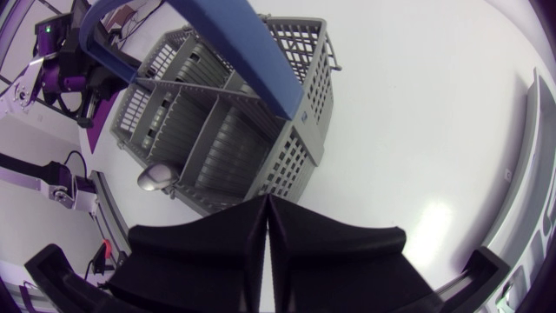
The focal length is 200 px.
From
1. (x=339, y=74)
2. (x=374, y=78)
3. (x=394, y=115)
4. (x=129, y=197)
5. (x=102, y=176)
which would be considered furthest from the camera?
(x=102, y=176)

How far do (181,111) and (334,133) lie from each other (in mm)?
163

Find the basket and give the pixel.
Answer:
[218,130]

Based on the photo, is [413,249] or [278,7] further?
[278,7]

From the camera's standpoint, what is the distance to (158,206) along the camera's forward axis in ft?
0.917

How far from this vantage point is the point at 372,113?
0.205 meters

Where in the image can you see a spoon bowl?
(157, 177)

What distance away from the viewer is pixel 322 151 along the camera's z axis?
0.627ft

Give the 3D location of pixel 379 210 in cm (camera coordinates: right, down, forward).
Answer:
(11.1, 6.6, 17.2)

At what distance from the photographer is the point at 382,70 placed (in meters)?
0.215

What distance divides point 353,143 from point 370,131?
0.025m

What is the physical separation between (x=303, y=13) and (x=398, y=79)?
21.1 centimetres

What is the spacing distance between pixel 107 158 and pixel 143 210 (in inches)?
10.26

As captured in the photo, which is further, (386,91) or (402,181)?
(386,91)

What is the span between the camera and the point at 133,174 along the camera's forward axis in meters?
0.331

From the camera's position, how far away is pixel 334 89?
0.760 ft

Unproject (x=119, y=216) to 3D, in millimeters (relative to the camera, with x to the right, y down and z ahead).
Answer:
(-315, 147, 305)

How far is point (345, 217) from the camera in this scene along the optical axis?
0.183 meters

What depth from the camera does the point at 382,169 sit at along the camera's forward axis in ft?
0.603
